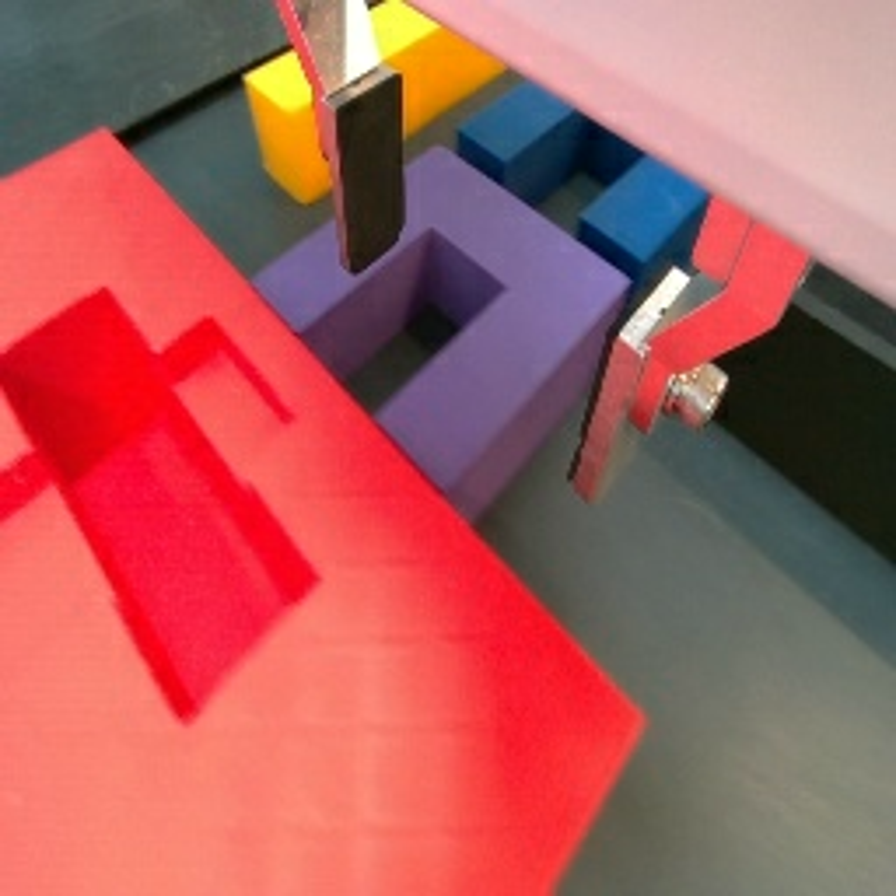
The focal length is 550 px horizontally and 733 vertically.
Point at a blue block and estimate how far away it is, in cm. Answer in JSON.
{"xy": [526, 141], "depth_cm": 24.3}
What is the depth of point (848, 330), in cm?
16.2
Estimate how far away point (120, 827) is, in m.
0.096
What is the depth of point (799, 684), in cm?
16.3
